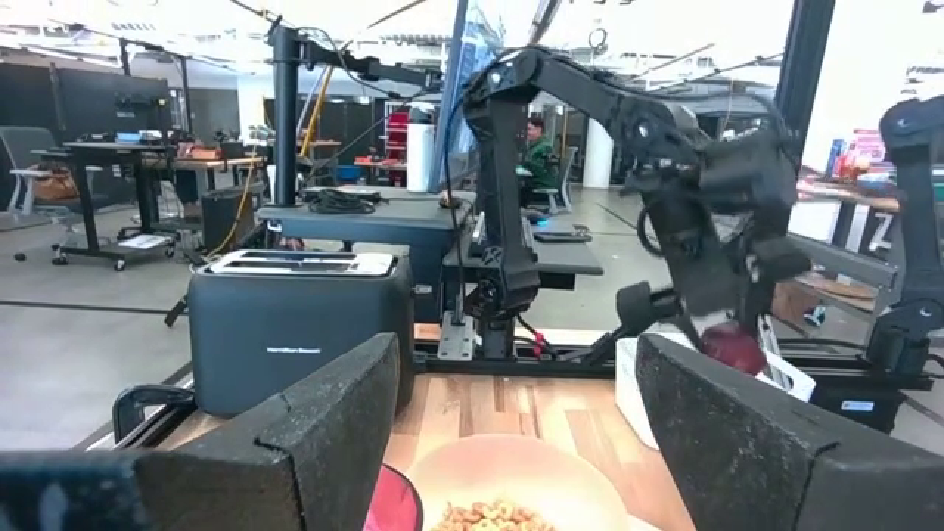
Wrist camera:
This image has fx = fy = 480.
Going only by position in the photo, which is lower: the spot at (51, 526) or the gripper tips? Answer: The spot at (51, 526).
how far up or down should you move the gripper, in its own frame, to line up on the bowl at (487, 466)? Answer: 25.7cm down.
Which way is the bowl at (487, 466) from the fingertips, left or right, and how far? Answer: 0.1cm left.
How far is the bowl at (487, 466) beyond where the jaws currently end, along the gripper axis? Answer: 24.6cm.
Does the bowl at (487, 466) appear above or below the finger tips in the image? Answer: Below.
